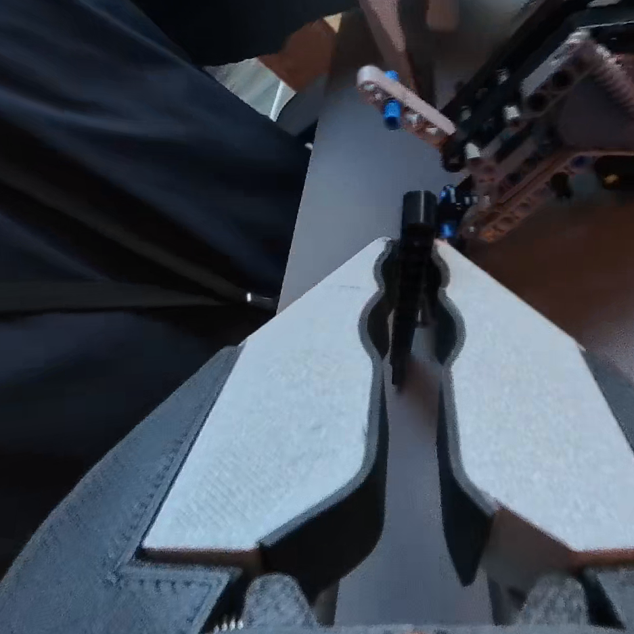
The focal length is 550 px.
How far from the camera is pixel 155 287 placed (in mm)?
346

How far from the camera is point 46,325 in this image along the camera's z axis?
315 millimetres

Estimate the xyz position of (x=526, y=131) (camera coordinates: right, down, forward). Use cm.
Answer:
(6.0, -5.3, 14.4)

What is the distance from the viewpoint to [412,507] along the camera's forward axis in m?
0.185

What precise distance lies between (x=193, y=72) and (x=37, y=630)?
399 mm

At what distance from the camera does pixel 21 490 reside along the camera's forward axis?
0.293m

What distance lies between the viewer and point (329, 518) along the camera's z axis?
0.228 ft

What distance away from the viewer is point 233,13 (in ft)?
1.385

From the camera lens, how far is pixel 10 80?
0.329m

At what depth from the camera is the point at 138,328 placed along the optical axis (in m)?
0.339

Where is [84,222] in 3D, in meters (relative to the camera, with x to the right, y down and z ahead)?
(-0.123, -0.054, 0.329)

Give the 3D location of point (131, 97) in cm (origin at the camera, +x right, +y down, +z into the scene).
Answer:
(-11.1, -13.9, 36.4)

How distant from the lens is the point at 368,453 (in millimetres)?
76
